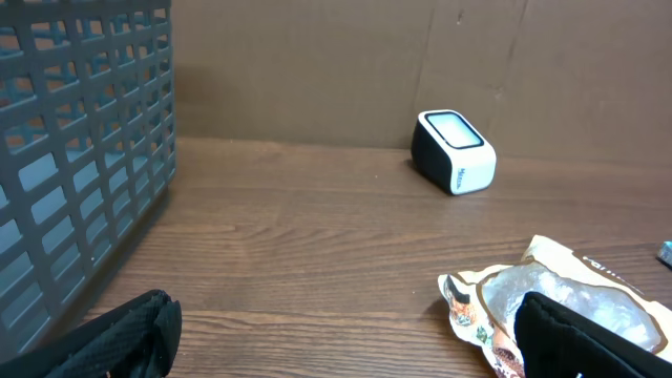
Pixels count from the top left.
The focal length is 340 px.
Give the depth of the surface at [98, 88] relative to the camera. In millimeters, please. roughly 236 millimeters
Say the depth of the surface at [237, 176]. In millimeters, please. roughly 499 millimeters
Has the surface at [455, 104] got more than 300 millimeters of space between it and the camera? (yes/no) yes
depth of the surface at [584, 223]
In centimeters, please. roughly 46.6 centimeters
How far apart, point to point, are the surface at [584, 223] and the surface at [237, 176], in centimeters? roughly 49.2 centimeters
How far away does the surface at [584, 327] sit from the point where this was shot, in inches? roughly 2.8 inches
